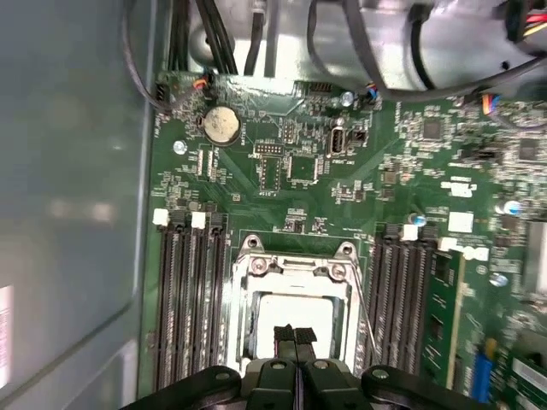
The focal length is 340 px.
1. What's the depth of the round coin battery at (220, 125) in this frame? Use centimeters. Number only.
19.0
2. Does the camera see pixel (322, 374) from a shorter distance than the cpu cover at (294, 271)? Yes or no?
Yes
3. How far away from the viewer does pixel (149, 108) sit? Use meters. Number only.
0.191
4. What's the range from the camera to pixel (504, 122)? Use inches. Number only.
7.2
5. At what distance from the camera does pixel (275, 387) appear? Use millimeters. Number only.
94
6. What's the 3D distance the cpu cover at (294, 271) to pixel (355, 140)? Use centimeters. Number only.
8.2
